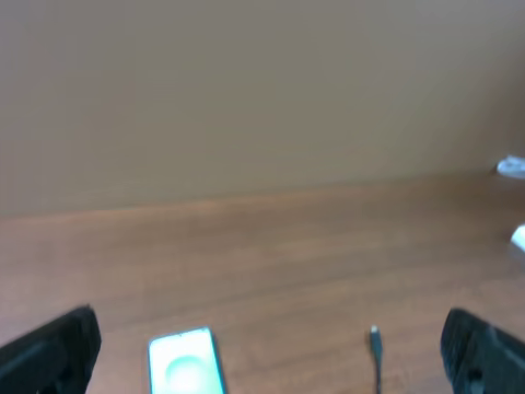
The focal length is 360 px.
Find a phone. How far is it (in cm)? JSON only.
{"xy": [184, 361], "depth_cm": 37.3}
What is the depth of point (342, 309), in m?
0.458
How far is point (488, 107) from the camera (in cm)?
71.5
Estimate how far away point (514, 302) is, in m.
0.491
